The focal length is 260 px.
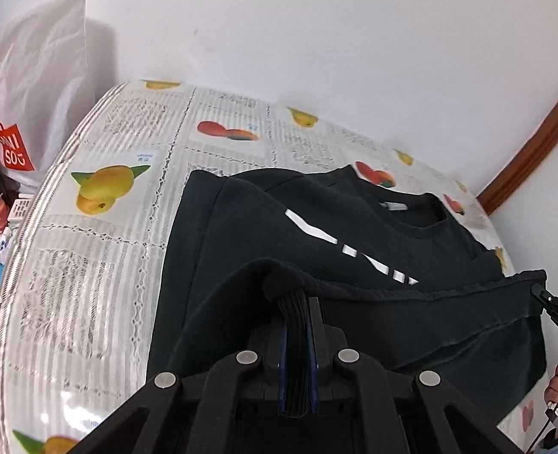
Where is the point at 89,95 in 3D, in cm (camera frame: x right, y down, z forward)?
(-29.7, -20.6, 29.5)

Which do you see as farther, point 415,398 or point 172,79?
point 172,79

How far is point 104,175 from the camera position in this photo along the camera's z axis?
20.5cm

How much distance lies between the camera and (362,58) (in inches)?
13.91

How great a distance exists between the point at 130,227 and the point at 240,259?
3.78 inches

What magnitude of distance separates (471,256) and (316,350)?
0.415 m

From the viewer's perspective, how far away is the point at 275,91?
396 millimetres

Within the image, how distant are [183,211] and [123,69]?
32.3cm

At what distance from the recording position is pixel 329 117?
441mm

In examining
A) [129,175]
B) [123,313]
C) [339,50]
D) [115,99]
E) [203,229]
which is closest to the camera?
[123,313]

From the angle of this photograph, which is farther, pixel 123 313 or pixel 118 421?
pixel 123 313

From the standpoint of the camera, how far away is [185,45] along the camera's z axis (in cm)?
31.0

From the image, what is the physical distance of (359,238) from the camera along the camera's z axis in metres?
0.254

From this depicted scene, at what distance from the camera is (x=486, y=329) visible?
21.2 cm

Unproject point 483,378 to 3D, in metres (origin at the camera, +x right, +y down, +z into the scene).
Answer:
(0.211, 0.156, 0.178)

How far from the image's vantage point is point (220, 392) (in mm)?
60

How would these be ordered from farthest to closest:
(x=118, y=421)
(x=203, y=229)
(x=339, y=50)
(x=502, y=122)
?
(x=502, y=122) > (x=339, y=50) > (x=203, y=229) > (x=118, y=421)

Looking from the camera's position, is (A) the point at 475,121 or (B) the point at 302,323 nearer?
(B) the point at 302,323

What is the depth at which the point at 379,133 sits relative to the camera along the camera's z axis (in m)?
0.475

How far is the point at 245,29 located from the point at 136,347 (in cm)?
40.4

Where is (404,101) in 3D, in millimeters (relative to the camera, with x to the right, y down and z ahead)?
(235, -242, 420)

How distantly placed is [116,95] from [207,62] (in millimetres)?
146

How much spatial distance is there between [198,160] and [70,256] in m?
0.159
